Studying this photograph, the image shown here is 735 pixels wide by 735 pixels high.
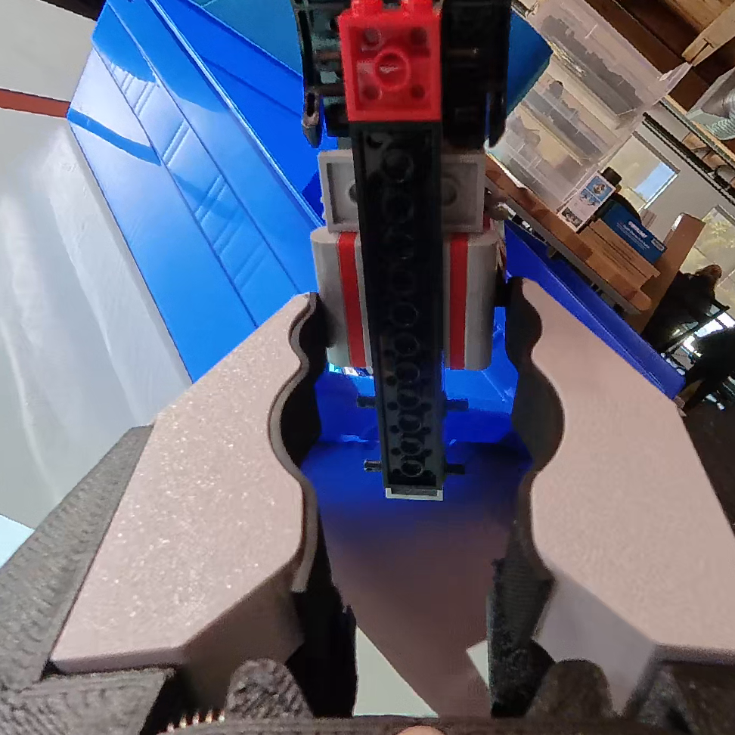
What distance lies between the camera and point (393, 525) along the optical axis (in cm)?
30.0

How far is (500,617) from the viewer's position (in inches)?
11.59

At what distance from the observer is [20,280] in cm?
26.3

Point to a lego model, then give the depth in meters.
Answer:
(400,196), 0.112 meters

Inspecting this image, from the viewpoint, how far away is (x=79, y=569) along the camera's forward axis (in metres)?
0.075

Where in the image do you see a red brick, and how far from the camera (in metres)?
(389, 60), 0.100 metres

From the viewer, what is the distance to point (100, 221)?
0.336m

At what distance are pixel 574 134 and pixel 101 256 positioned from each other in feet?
5.364

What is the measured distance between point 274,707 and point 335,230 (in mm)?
91

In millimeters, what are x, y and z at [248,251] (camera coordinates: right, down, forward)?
(-47, -49, 256)

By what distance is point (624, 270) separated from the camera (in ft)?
5.398

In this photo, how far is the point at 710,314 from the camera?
7.431ft

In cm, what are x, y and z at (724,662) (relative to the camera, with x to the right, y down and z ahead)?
(3.7, 3.0, 5.9)

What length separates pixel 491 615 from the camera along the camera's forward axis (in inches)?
11.51

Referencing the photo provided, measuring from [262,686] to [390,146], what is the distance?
8.5 centimetres
